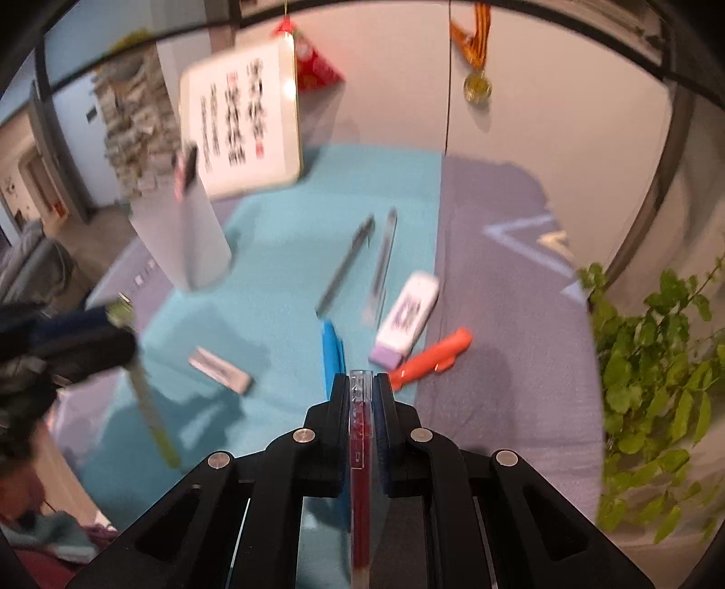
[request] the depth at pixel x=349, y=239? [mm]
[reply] 270 mm
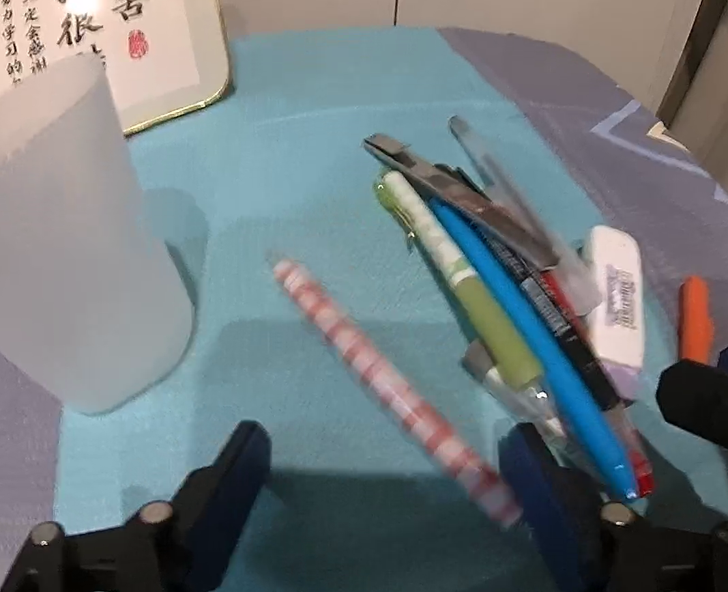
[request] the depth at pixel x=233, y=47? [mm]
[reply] 319 mm
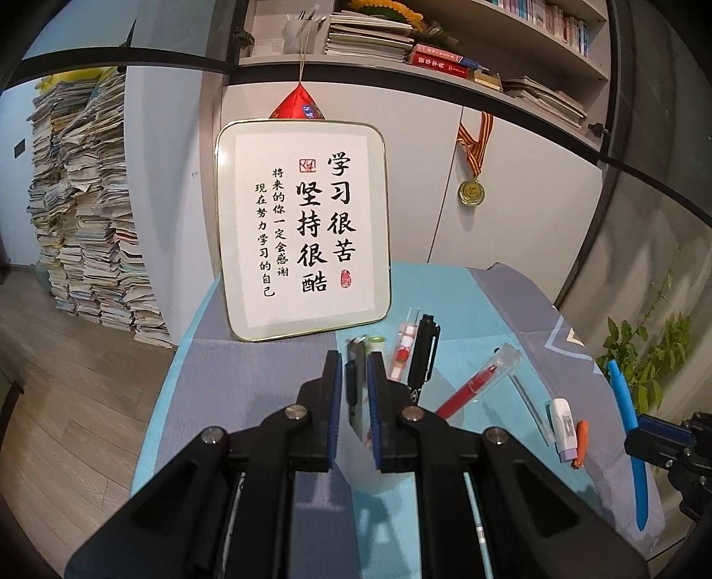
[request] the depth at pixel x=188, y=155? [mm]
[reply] 440 mm
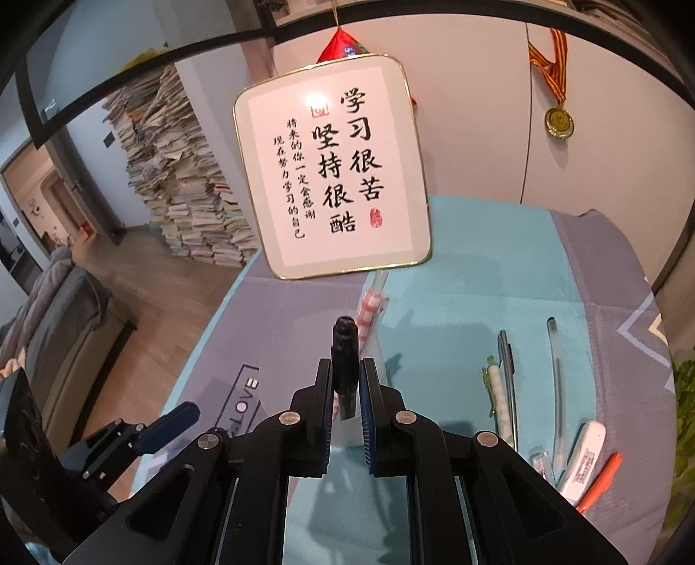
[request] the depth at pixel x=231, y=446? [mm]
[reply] 68 mm
